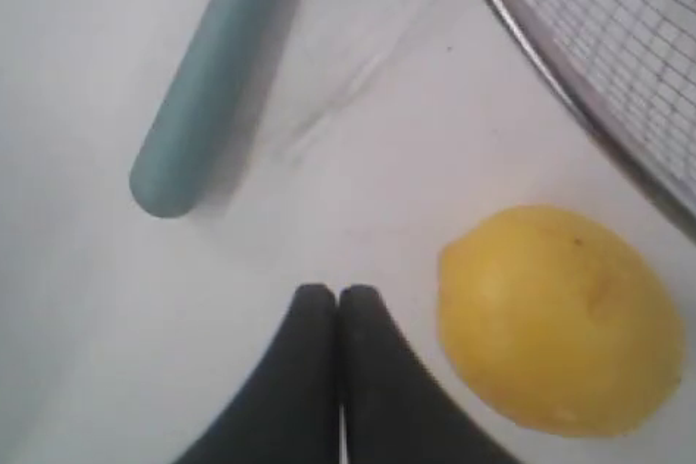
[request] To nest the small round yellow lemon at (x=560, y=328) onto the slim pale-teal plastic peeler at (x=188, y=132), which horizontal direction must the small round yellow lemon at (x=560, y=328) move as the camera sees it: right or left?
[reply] Left.
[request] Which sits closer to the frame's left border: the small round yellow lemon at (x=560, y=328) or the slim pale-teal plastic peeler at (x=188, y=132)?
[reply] The slim pale-teal plastic peeler.
